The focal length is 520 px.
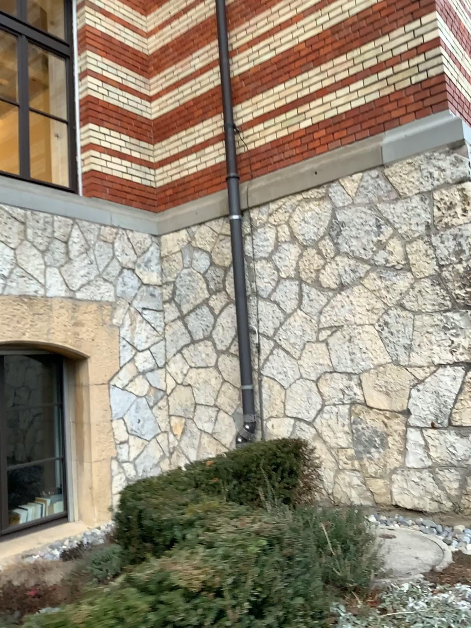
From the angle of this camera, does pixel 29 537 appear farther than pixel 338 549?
Yes

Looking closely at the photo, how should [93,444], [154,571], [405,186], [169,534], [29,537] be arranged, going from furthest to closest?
[93,444], [29,537], [405,186], [169,534], [154,571]

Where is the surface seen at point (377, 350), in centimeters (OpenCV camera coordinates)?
(111, 34, 407)

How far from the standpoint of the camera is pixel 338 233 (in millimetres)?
4340

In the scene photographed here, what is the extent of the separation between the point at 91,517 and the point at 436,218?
3937 mm

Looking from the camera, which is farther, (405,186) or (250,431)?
(250,431)

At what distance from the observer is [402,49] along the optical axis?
13.7 feet

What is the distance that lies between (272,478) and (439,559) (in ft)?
3.58

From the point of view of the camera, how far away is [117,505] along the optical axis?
8.05ft

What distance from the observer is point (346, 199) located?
4.30m

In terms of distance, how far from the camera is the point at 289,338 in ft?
15.1

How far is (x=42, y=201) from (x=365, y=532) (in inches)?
149

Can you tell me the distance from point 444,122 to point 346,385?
6.94 ft

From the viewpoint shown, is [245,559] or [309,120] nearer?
[245,559]

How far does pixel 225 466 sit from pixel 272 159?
9.76 feet

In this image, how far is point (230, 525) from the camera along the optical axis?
1847mm

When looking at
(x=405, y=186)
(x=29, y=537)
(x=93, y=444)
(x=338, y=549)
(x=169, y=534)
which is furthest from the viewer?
(x=93, y=444)

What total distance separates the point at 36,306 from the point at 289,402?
2338 millimetres

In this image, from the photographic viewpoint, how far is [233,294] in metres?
4.88

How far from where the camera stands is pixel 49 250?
468 centimetres

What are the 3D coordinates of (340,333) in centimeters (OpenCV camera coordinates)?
(87, 22, 429)

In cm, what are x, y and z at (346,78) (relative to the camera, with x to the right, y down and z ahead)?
(95, -195, 446)

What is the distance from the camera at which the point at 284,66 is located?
4871 mm
